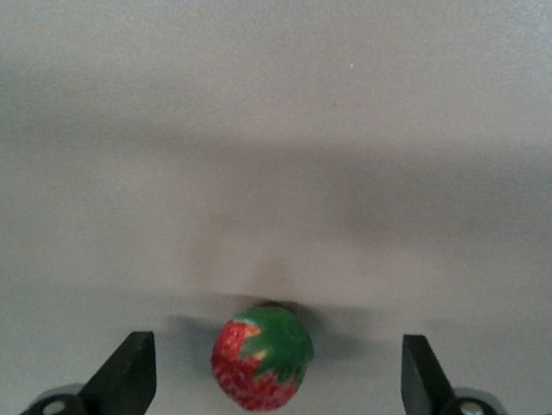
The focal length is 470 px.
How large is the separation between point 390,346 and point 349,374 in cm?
1.8

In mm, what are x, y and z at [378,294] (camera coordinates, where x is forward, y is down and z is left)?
(161, 30, -36)

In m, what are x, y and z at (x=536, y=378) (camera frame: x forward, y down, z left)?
(0.169, 0.063, -0.097)

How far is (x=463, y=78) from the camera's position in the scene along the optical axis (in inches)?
5.36

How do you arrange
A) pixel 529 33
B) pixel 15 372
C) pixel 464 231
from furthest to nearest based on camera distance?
pixel 15 372 → pixel 464 231 → pixel 529 33

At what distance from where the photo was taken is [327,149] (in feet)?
0.479

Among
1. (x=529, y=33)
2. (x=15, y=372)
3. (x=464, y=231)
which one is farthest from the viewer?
(x=15, y=372)

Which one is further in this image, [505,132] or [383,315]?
[383,315]

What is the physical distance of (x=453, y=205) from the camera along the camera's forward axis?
14.9 centimetres

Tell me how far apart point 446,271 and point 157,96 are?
0.362 ft

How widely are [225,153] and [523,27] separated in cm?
9.8

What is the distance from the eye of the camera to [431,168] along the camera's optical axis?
14.6 centimetres

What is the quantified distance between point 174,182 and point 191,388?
78 millimetres

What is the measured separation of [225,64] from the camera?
13.9cm

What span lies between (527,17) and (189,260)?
0.429ft

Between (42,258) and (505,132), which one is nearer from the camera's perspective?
(505,132)

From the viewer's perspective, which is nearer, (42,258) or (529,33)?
(529,33)

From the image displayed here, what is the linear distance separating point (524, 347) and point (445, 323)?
3.2 cm

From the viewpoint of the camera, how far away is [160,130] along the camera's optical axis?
147 millimetres

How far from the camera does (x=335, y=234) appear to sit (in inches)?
6.09

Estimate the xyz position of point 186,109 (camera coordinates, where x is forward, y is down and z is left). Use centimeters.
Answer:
(14.5, -3.0, 2.7)

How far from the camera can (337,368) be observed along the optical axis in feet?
0.562

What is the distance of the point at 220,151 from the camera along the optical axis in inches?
5.84
